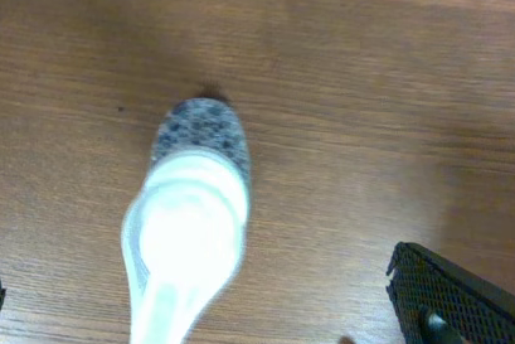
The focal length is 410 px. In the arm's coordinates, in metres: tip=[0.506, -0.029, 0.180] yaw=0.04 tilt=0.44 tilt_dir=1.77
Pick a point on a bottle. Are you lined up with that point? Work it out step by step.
Bottle: at (183, 235)
Spot straight below the gripper: (202, 239)
Offset right in the picture ≈ -0.005 m
Offset up in the picture ≈ 0.001 m
Picture right, in the arm's axes = (cos(yaw), sin(yaw)) = (cos(0.04), sin(0.04)) = (0.999, 0.040)
Picture up, in the arm's axes = (-sin(yaw), cos(yaw)) = (-0.040, 0.999)
Move = offset right × picture right + offset up × picture up = -0.005 × (0.999, 0.040) + 0.001 × (-0.040, 0.999) = (-0.005, 0.001) m
Goal = tip + move = (0.506, -0.029) + (-0.005, 0.001) = (0.501, -0.028) m
Length of the move = √((-0.005)² + 0.001²) = 0.005 m
Lined up (within 0.02 m)? 0.005 < 0.02, so yes
